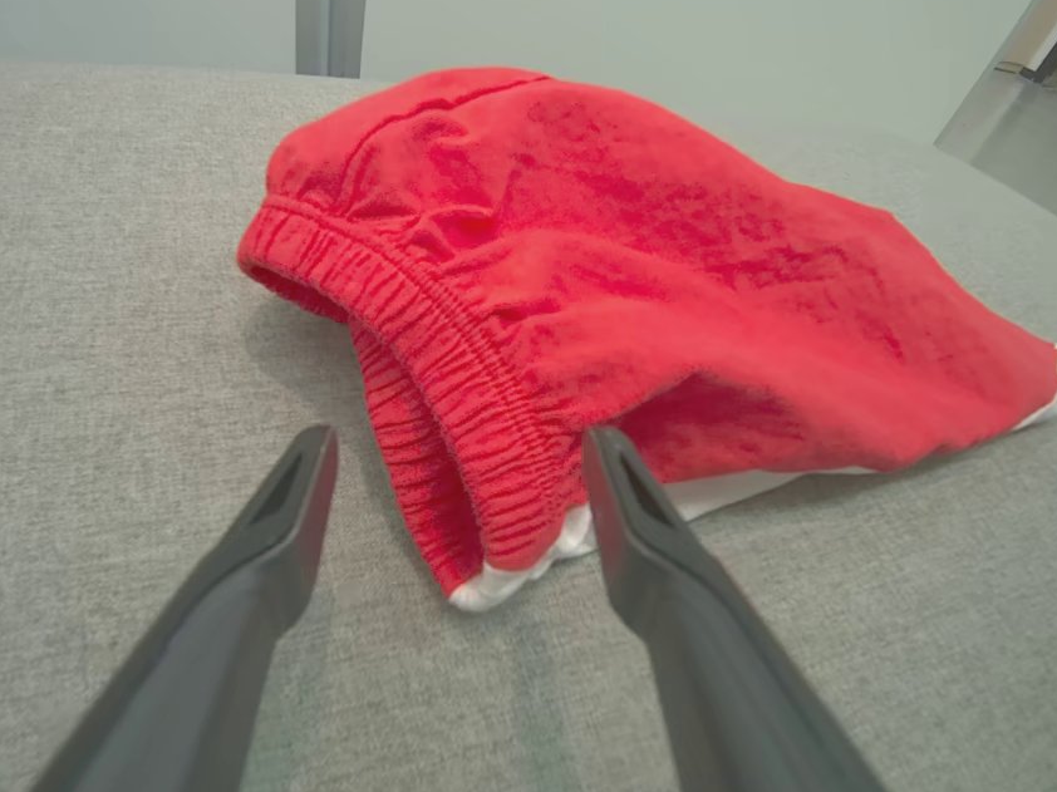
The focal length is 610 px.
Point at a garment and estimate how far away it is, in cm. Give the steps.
Pixel: (576, 274)
Endpoints: (584, 85), (724, 502)
Apparent size = √((724 − 584)² + (502 − 85)²) = 440 px
Physical size ≈ 12.2 cm
Distance from the camera = focal length × physical size / apparent size = 610 × 12.2 / 440 = 16.9 cm
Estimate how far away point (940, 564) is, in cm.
17.4
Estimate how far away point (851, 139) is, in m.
0.450
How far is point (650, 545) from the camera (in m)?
0.079
